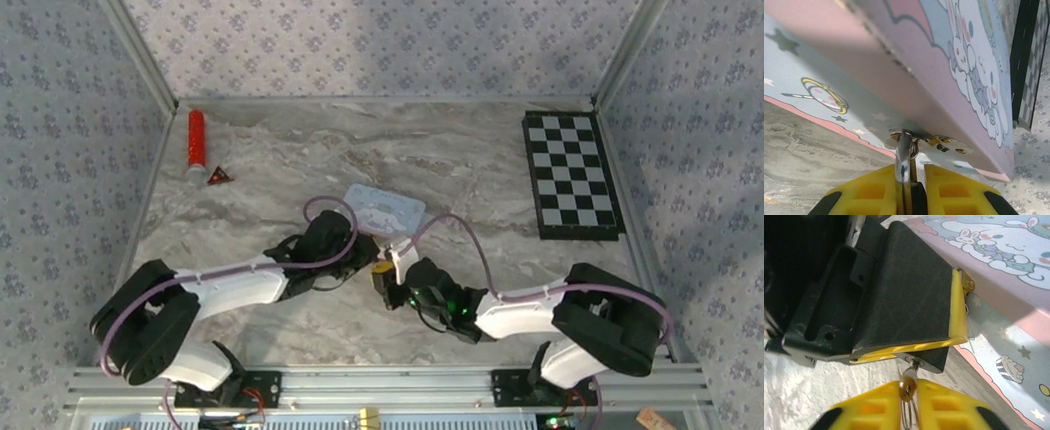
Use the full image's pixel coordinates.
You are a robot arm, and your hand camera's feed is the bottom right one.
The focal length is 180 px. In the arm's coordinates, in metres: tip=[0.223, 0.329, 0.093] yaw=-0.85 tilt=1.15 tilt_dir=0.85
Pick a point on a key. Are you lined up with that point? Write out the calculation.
Key: at (907, 387)
Spot straight below the gripper: (909, 388)
Offset right in the image ≈ 0.002 m
Offset up in the image ≈ -0.003 m
Image right, in the arm's axes = (cos(yaw), sin(yaw)) = (cos(-0.85), sin(-0.85)) = (0.660, -0.751)
Image up, in the arm's axes = (-sin(yaw), cos(yaw)) = (0.751, 0.660)
Move = offset right × image right + offset up × image up = 0.002 × (0.660, -0.751) + (-0.003) × (0.751, 0.660) = (-0.001, -0.003) m
Goal = tip + move = (0.223, 0.329) + (-0.001, -0.003) = (0.222, 0.326) m
Distance to move = √((-0.001)² + (-0.003)²) = 0.003 m
Lined up (within 0.02 m)? 0.003 < 0.02, so yes
